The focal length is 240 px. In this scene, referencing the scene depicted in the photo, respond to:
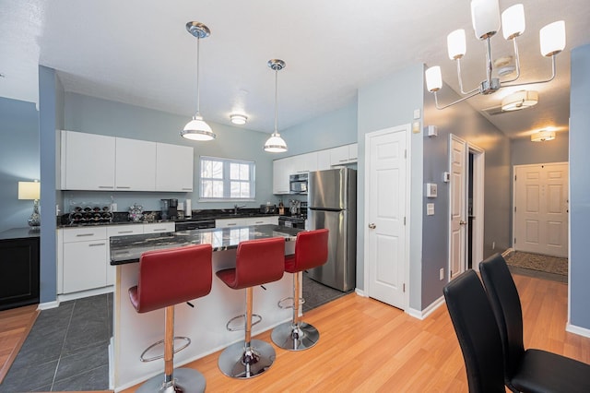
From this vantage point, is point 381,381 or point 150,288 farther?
point 381,381

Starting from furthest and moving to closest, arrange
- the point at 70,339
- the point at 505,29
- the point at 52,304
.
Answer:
1. the point at 52,304
2. the point at 70,339
3. the point at 505,29

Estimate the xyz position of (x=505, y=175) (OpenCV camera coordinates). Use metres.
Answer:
(4.78, -0.47, 5.42)

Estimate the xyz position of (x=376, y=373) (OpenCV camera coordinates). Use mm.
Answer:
(617, 1336, 1806)

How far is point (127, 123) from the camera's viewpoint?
392 centimetres

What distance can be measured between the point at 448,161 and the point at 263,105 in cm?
282

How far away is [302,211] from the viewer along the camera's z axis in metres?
5.14

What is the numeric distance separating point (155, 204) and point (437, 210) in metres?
4.37

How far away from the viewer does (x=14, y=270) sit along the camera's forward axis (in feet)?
9.05

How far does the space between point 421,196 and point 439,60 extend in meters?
1.45

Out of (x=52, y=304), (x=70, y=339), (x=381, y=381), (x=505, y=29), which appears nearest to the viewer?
(x=505, y=29)

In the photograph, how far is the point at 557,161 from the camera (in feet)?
17.3

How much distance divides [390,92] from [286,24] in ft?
4.88

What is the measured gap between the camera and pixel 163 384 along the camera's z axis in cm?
161

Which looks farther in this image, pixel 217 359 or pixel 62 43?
pixel 62 43

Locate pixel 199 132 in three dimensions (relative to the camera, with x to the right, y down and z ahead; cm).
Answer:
(-84, -56, 210)

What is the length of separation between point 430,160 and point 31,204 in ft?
18.4

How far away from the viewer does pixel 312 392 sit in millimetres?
1611

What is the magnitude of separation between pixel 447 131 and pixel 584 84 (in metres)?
1.14

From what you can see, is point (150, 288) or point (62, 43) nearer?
point (150, 288)

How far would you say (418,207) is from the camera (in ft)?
8.59

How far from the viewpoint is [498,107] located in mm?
3494

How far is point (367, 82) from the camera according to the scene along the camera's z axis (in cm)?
307
